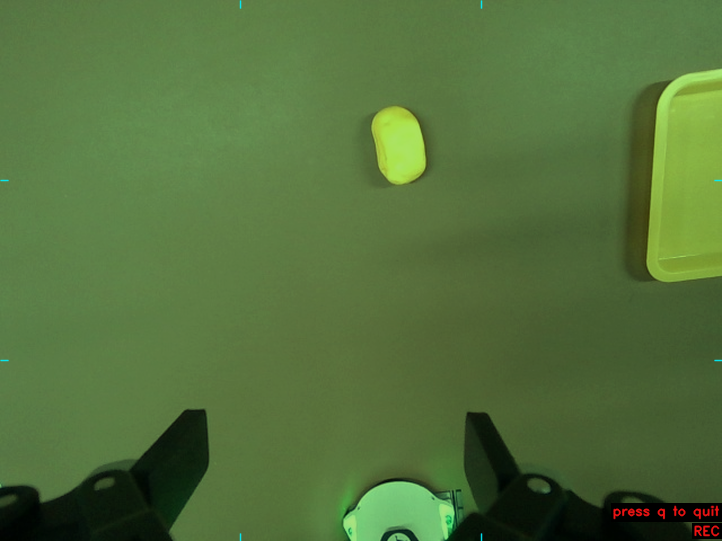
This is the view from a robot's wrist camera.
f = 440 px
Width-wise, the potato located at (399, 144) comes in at 5.8 cm.
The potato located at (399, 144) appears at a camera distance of 50.1 cm.
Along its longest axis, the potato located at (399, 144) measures 9.2 cm.
